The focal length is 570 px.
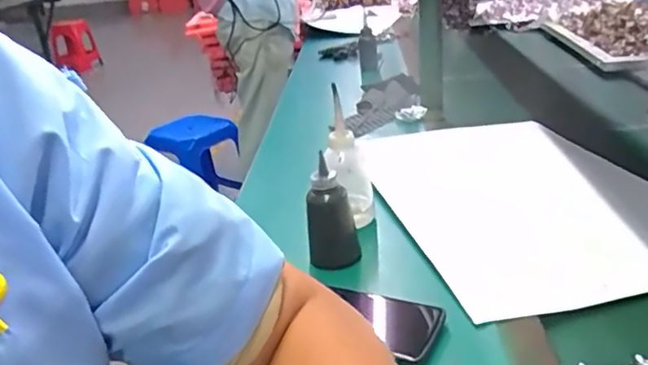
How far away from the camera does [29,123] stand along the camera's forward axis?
0.250 meters

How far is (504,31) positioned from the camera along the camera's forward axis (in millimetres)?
1849

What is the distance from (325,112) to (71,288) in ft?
4.560

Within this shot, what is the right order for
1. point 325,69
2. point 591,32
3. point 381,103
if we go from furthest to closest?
point 325,69 > point 591,32 > point 381,103

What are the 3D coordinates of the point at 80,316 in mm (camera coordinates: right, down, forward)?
(-113, 62, 264)

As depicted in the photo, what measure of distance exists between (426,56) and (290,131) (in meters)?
0.724

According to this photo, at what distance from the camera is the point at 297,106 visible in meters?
1.701

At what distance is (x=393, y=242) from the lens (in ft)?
2.234

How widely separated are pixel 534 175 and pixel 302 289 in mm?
626

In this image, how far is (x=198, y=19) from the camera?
2.407 metres

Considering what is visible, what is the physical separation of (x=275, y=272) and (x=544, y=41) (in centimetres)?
150.0

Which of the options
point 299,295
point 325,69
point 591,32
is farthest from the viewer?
point 325,69

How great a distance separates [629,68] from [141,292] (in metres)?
1.268

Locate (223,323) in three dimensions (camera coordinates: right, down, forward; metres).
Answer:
(-0.054, 0.076, 0.306)

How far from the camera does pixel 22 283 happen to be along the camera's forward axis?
23.8 cm

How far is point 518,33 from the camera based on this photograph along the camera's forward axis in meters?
1.761

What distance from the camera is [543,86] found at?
127.5cm

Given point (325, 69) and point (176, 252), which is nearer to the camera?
point (176, 252)

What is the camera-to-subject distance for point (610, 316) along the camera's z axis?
0.549 metres

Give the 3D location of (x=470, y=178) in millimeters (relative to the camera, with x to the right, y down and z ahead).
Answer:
(254, -6, 982)

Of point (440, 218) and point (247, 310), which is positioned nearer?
point (247, 310)

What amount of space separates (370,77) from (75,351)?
131.6cm

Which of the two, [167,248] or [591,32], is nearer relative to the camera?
[167,248]
